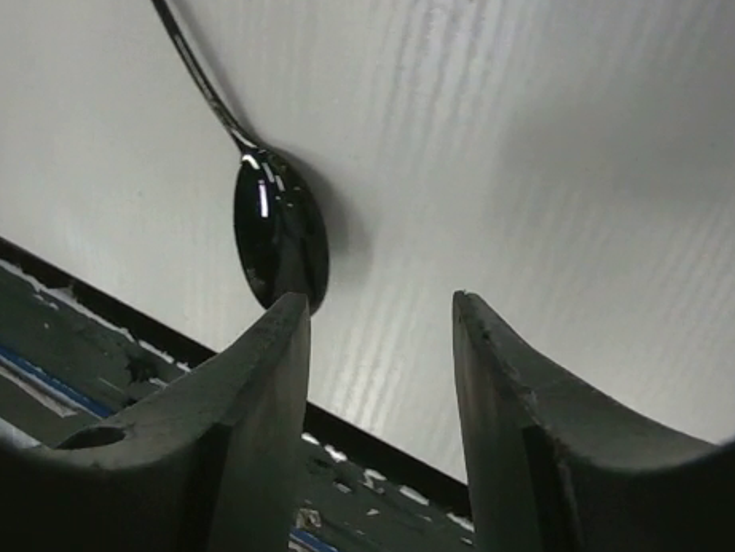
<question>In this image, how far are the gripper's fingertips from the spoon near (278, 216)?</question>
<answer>7 cm</answer>
